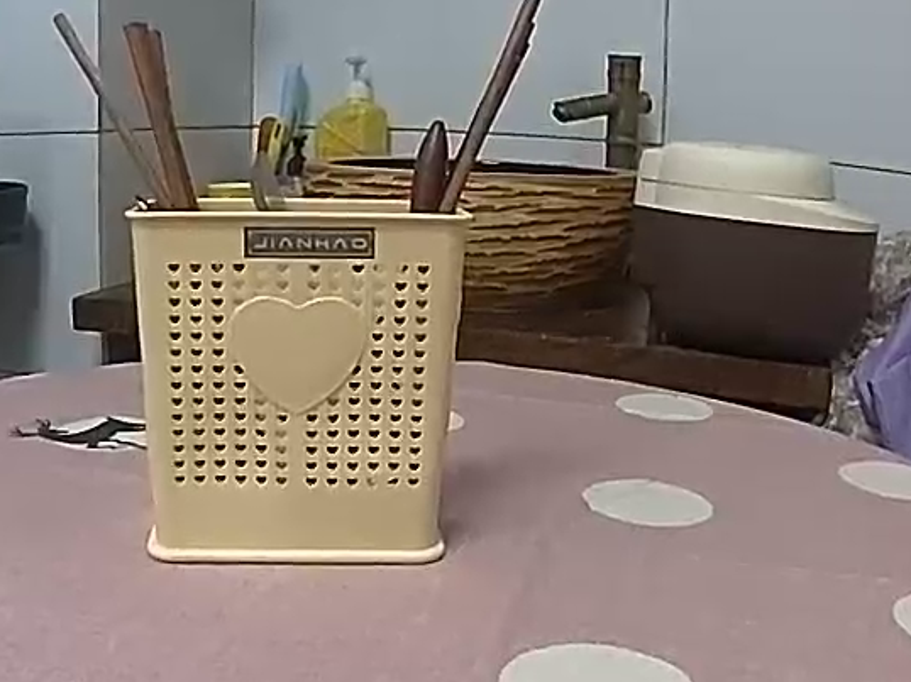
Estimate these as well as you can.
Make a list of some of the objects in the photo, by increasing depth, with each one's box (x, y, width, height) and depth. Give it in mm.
1. beige plastic utensil basket: [130, 201, 339, 363], 433 mm
2. wooden chopstick: [124, 22, 74, 188], 450 mm
3. brown container with white lid: [630, 142, 247, 222], 836 mm
4. brown wicker basket: [308, 159, 329, 144], 994 mm
5. yellow soap bottle: [312, 56, 79, 106], 1366 mm

